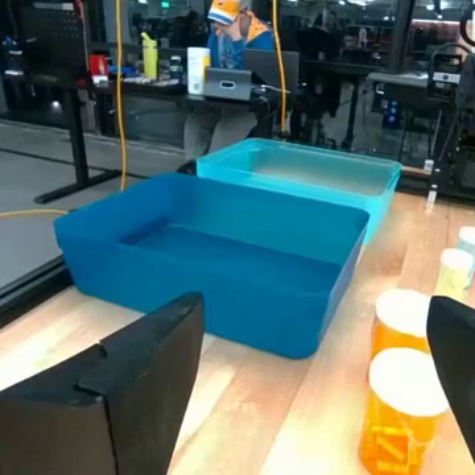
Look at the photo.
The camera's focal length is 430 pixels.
> distance left right from fingers to the white cap seen at 405,387 in cm? No need to be exact.
right 6 centimeters
> What's the gripper-frame vertical offset between the gripper's line and the white cap seen at 405,387 in cm? No need to be exact.
down 9 centimeters
